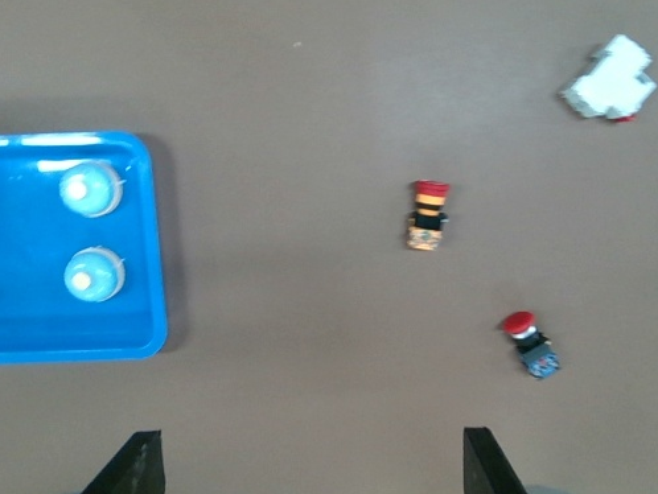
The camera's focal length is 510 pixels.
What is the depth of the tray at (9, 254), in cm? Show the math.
Real span ≈ 26.4 cm
Edge pixels: (37, 135), (44, 361)
Apparent span = √((44 - 37)² + (361 - 135)²) = 226 px
Depth = focal length × real span / apparent span = 510 × 26.4 / 226 = 59.6 cm
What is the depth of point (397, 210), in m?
0.60
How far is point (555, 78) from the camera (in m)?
0.57
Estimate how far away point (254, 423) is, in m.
0.65
